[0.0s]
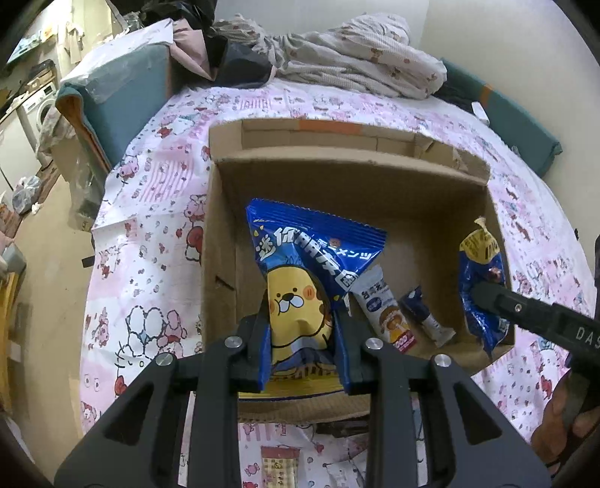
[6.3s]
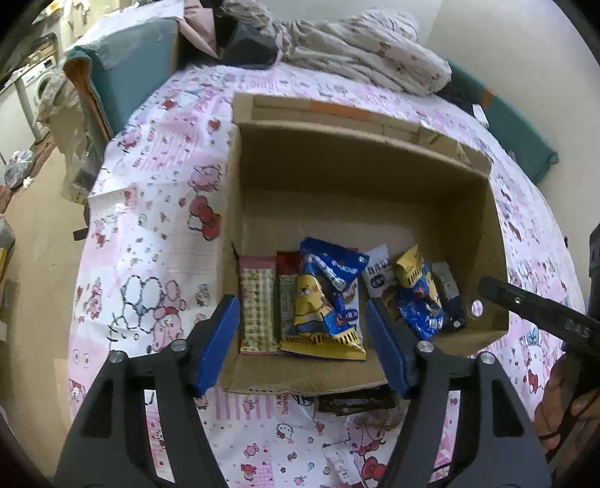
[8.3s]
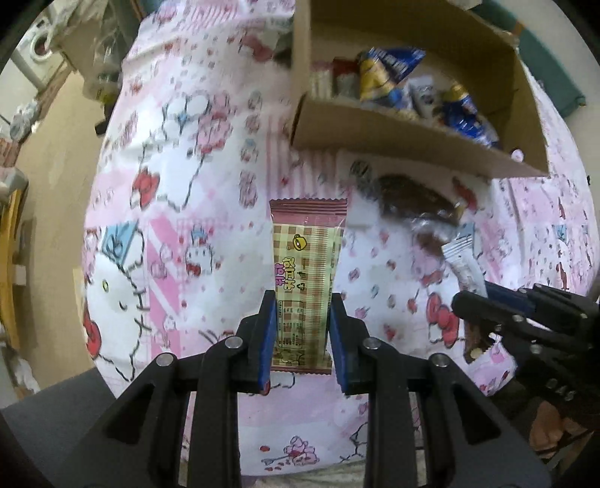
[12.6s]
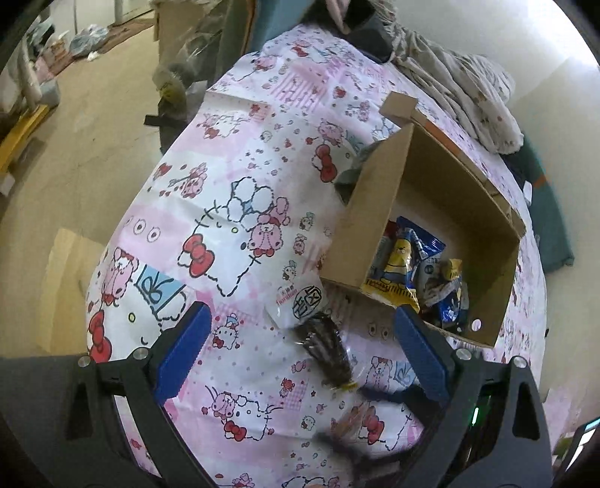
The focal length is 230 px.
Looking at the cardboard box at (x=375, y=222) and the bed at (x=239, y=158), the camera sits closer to the cardboard box.
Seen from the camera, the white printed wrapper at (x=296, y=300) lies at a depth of 237 millimeters.
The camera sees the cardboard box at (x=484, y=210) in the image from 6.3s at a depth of 209 millimeters.
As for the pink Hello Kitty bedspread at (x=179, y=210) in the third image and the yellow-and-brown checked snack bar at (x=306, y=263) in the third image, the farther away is the pink Hello Kitty bedspread.
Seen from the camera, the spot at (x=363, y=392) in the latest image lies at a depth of 231 millimeters.
